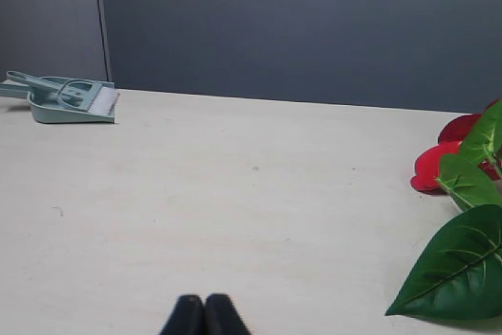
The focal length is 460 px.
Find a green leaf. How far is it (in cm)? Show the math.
Position in the image: (455, 281)
Endpoints: (443, 226), (443, 318)
Size in pixels = 318 - 226 = 92 px
Physical size ≈ 6.4 cm
Distance = focal length × physical size / size in pixels = 460 × 6.4 / 92 = 32.0 cm
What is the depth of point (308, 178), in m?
0.484
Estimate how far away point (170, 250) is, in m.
0.387
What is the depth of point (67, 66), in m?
0.804
